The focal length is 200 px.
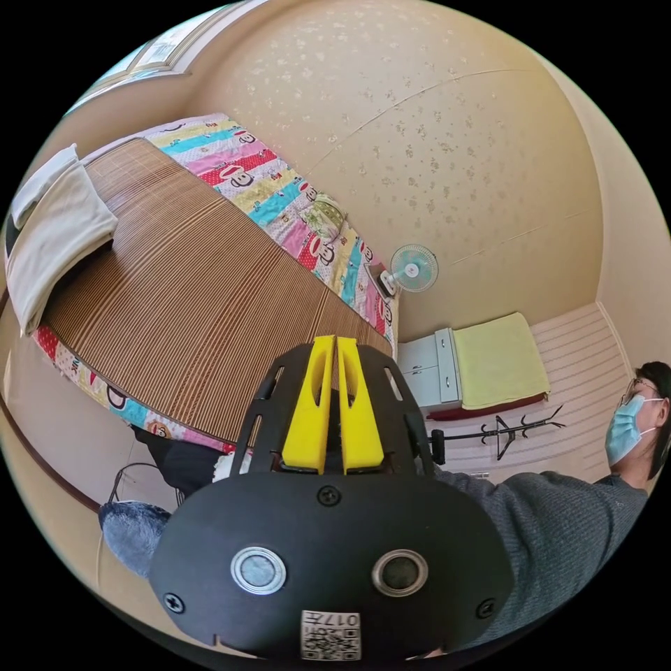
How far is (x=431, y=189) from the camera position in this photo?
105.9cm

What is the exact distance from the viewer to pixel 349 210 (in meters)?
1.329

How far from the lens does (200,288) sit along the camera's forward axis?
522 millimetres

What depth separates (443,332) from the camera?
2146 millimetres

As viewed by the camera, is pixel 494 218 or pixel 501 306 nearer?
pixel 494 218

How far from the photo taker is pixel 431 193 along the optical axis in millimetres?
1082

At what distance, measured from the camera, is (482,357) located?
1794 millimetres

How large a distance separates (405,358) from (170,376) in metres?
2.345

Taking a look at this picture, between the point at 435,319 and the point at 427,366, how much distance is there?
55.5 cm

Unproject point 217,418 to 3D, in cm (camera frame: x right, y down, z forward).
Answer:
(-34.4, 21.6, 47.1)

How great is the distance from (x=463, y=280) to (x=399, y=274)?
2.476 feet

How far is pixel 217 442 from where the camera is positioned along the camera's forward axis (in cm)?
44.5

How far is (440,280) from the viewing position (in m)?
1.680

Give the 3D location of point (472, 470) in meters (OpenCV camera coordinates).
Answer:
(1.486, 1.430, 1.604)

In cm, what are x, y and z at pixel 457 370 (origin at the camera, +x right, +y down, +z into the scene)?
(123.6, 30.1, 183.0)

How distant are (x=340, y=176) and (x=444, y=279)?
1.281 metres

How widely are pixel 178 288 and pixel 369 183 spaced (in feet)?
4.469

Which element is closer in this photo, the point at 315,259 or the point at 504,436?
the point at 315,259

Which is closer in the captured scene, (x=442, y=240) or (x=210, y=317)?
(x=210, y=317)

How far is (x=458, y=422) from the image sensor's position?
197.1 centimetres

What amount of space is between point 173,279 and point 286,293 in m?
0.442

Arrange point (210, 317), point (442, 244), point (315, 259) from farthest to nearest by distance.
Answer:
point (442, 244) → point (315, 259) → point (210, 317)

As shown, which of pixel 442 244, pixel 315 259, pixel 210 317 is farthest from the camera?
pixel 442 244
